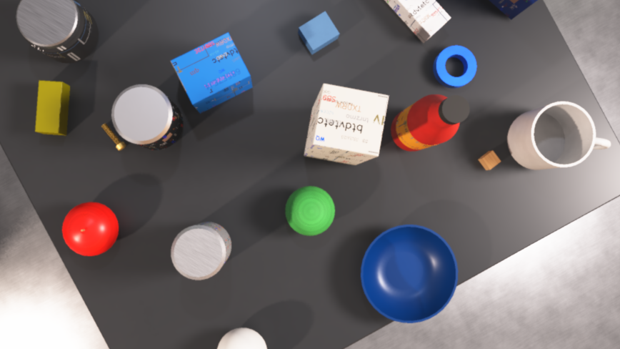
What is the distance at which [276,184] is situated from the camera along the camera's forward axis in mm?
952

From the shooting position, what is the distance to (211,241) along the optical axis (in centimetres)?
82.4

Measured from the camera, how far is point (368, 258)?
930mm

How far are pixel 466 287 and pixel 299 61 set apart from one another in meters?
1.158

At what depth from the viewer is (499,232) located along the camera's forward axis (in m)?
0.968

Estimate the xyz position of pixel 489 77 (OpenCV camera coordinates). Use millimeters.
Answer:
(255, -137, 974)

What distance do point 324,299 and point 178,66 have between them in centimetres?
37.1

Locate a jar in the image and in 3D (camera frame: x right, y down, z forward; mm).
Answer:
(57, 26), at (-312, -182, 847)

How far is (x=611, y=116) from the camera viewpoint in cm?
195.6

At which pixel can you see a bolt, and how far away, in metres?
[113,137], 0.933 metres

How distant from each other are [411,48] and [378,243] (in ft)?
0.911

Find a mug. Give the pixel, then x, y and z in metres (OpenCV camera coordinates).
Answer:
(553, 136), at (0.345, -0.053, 0.972)

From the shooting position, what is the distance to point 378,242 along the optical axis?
933 mm

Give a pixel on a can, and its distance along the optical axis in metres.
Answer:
[201,250], 0.823 metres

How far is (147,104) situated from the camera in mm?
837

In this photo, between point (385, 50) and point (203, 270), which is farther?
point (385, 50)

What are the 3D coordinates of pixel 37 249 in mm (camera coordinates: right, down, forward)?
(-739, 202, 1855)

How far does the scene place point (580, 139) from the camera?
0.924m

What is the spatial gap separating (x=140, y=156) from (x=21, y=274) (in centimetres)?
110.0

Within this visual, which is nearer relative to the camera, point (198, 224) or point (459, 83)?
point (198, 224)

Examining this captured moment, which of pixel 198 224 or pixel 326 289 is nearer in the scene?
pixel 198 224
